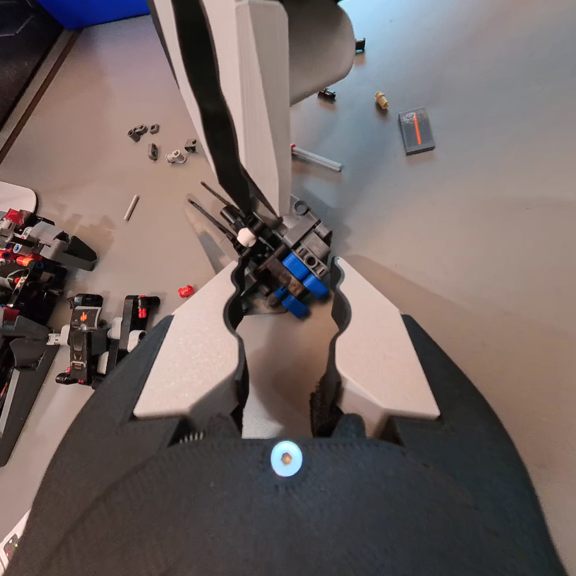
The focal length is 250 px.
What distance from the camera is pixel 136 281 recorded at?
0.642 feet

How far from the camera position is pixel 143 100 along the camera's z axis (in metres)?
0.26

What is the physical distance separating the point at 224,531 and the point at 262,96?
109 mm

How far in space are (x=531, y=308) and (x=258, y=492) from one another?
146 mm

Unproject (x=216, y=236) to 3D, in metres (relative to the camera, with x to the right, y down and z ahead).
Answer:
(-0.053, -0.039, 0.185)

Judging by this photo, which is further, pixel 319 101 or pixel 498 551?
pixel 319 101

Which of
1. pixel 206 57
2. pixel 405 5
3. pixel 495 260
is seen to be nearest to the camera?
pixel 206 57

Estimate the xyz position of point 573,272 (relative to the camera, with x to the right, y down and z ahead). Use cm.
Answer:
(13.6, -0.8, 11.9)

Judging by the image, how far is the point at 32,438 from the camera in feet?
0.60

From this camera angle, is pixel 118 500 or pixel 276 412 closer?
pixel 118 500

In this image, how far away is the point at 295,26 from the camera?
0.285 ft

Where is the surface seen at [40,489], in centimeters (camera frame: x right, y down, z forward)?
(-4.8, 3.9, 4.9)

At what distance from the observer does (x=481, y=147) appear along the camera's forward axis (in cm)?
14.6

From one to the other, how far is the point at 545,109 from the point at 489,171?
47 millimetres

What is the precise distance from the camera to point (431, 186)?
14.9 centimetres

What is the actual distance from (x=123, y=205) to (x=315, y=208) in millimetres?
177

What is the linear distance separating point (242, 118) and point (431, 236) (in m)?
0.12

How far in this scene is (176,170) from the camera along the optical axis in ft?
0.70

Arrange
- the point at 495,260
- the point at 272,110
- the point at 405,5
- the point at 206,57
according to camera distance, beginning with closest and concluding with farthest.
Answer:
the point at 272,110 → the point at 206,57 → the point at 495,260 → the point at 405,5

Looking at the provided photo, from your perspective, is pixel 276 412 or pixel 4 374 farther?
pixel 4 374

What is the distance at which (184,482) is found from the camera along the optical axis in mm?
46

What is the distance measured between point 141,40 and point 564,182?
0.42m

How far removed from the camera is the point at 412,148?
15.5 centimetres
